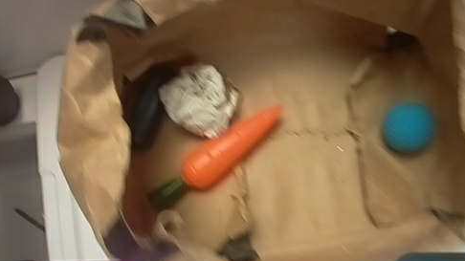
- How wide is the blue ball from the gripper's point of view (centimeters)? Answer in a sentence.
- The span of the blue ball from edge to edge is 3.9 centimeters.
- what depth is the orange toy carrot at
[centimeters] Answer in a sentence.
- From the viewpoint of this photo, the orange toy carrot is 25.5 centimeters away.
